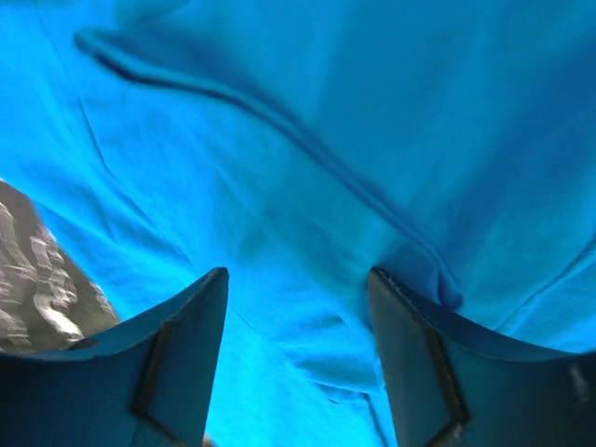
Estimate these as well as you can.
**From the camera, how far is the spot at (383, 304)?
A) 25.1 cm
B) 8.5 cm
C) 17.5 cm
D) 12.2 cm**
D

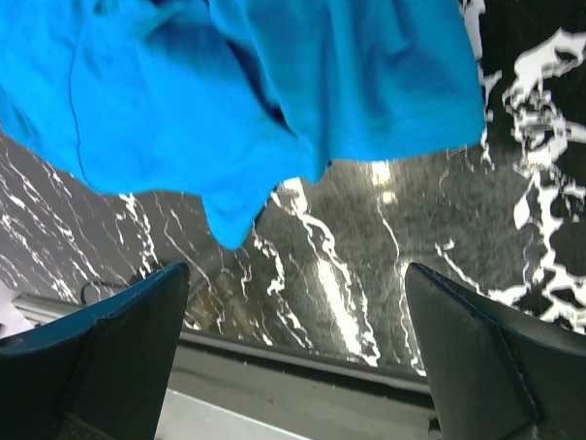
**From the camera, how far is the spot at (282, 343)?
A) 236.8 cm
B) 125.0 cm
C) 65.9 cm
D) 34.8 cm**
D

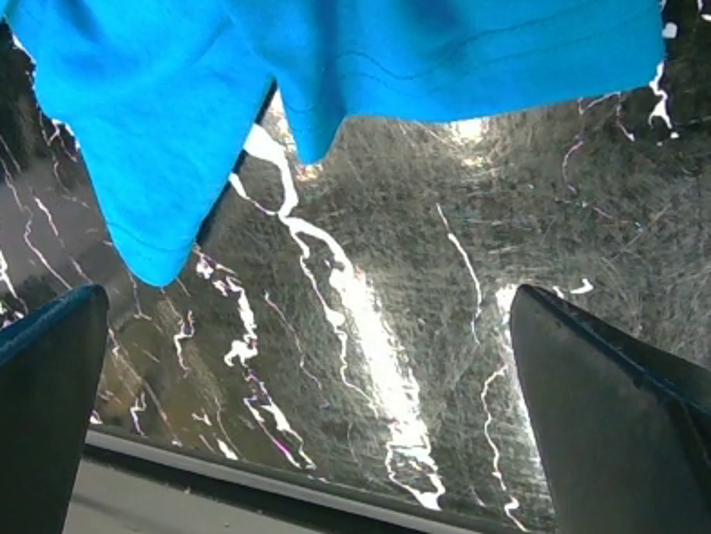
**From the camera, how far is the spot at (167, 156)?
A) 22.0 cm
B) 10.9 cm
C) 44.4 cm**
A

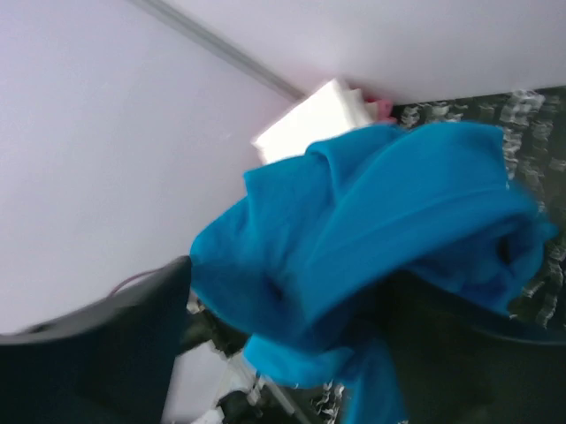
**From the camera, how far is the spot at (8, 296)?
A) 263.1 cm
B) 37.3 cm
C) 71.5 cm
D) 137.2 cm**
C

